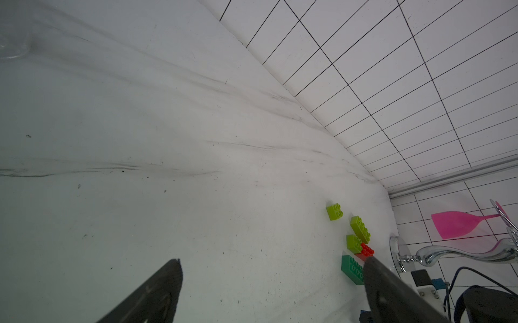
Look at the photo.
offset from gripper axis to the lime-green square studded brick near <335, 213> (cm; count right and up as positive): 15.9, -20.8
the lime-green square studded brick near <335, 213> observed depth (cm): 43.0
